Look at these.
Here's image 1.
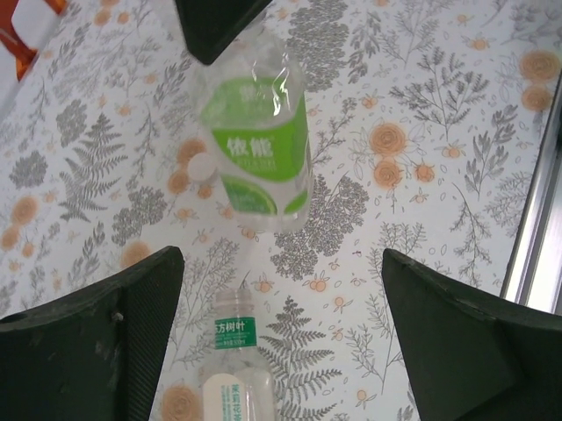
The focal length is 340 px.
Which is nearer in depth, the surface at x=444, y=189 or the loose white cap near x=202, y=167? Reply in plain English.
Of the loose white cap near x=202, y=167 and the surface at x=444, y=189, the one nearer the lens is the surface at x=444, y=189.
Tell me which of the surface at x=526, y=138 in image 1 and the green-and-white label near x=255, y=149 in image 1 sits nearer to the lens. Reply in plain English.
For the surface at x=526, y=138 in image 1 versus the green-and-white label near x=255, y=149 in image 1, closer to the camera is the green-and-white label near x=255, y=149 in image 1.
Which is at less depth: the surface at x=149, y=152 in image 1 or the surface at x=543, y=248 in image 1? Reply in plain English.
Between the surface at x=149, y=152 in image 1 and the surface at x=543, y=248 in image 1, the one that comes first in depth is the surface at x=543, y=248 in image 1.
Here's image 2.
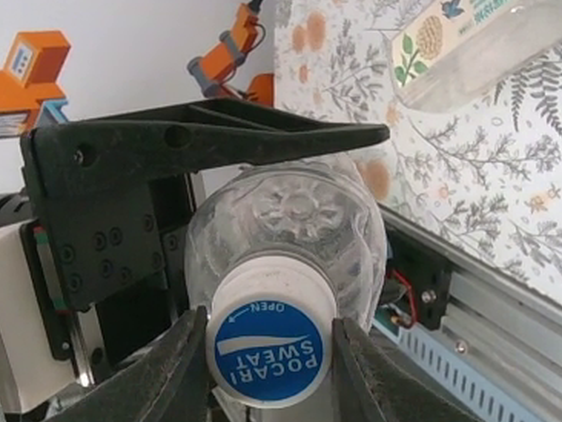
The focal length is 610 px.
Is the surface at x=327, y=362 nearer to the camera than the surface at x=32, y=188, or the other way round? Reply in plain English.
In the depth comparison of the surface at x=32, y=188 and the surface at x=327, y=362, the closer one is the surface at x=327, y=362.
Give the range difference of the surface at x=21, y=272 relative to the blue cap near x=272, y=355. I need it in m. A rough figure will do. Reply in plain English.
Taking the blue cap near x=272, y=355 as the reference, the surface at x=21, y=272 is farther away by 0.06 m.
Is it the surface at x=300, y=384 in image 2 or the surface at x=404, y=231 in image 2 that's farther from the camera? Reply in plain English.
Comparing the surface at x=404, y=231 in image 2 and the surface at x=300, y=384 in image 2, the more distant object is the surface at x=404, y=231 in image 2.
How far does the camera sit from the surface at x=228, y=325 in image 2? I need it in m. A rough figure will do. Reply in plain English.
Measured from the camera, the surface at x=228, y=325 in image 2 is 0.13 m away.
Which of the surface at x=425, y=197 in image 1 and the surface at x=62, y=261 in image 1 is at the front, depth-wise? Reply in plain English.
Of the surface at x=425, y=197 in image 1 and the surface at x=62, y=261 in image 1, the lower depth value goes to the surface at x=425, y=197 in image 1.
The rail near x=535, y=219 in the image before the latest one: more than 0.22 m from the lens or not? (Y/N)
Y
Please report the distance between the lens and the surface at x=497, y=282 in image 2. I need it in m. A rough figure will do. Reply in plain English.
In camera coordinates, the surface at x=497, y=282 in image 2 has a depth of 0.46 m.
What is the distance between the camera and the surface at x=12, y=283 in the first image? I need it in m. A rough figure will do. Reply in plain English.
The camera sees the surface at x=12, y=283 in the first image at a depth of 0.44 m.
